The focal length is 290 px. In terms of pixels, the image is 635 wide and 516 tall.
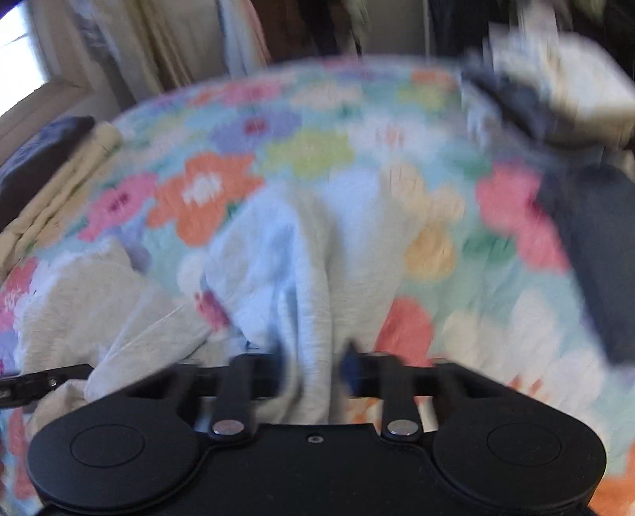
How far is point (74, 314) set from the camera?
0.524 feet

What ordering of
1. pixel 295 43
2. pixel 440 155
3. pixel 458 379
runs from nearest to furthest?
pixel 458 379, pixel 440 155, pixel 295 43

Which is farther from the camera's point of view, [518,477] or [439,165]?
[439,165]

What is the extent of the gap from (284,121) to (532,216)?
0.369 metres

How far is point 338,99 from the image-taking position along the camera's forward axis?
45.4cm

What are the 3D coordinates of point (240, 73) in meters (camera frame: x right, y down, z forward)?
(-0.282, -0.779, 0.919)

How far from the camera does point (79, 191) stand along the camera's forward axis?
453mm

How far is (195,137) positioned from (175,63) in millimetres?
1113

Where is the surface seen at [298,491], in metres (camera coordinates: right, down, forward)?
(-0.003, 0.037, 0.041)

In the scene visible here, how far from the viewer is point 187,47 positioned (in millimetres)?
1091

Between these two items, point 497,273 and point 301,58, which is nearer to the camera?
point 497,273

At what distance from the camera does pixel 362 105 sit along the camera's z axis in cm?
42.8

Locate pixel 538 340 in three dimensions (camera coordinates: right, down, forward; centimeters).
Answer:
(16.4, 4.7, 16.8)

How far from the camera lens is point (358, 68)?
58.7 cm

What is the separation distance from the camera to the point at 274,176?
32.3 cm

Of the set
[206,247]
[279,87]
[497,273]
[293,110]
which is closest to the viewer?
[497,273]

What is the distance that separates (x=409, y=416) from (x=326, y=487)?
27 mm

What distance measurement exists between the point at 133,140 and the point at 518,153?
0.746 m

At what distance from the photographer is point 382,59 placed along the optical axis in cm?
63.6

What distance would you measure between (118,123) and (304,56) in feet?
2.322

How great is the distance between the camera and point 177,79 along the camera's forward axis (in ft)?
3.657

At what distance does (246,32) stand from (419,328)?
1.109 m

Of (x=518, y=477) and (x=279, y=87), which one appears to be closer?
(x=518, y=477)
